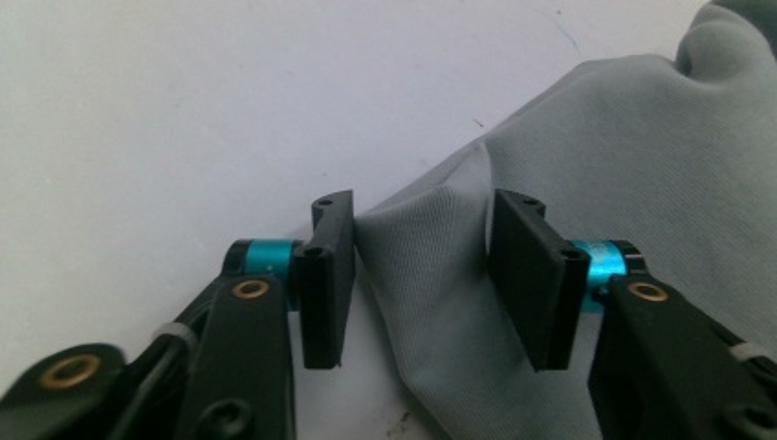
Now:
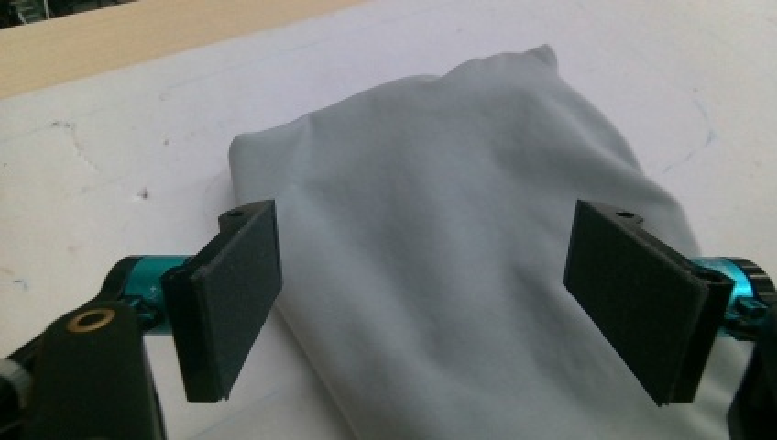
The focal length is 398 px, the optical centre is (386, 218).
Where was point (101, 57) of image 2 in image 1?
out of view
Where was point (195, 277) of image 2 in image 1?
on the gripper
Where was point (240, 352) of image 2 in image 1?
on the gripper
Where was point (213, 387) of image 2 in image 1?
on the gripper
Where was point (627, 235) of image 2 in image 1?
on the gripper
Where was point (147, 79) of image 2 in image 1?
out of view
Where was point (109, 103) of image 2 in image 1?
out of view
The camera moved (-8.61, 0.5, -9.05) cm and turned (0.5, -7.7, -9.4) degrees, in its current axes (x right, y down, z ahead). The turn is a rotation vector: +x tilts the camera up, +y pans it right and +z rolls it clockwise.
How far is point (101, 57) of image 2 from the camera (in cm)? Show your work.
Match in image 1: out of view, so can't triangulate
Depth ≈ 25.4 cm
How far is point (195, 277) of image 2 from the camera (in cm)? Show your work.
Match in image 1: it moves with the camera, so can't triangulate
Depth ≈ 6.6 cm
